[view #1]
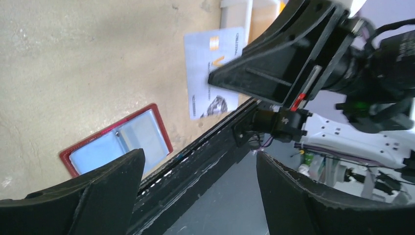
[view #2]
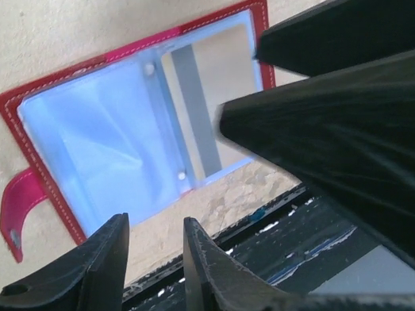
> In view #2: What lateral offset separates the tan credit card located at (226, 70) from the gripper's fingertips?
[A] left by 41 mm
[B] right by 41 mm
B
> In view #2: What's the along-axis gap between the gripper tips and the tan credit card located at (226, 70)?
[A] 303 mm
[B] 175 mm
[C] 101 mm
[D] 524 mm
C
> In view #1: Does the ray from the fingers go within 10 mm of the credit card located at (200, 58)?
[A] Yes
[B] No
B
